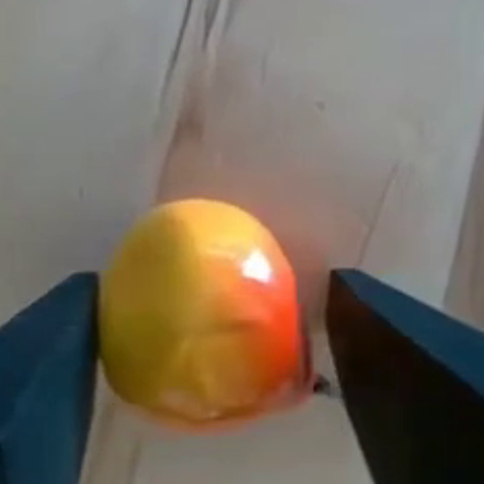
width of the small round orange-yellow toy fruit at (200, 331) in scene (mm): 27
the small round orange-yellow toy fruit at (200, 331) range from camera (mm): 86
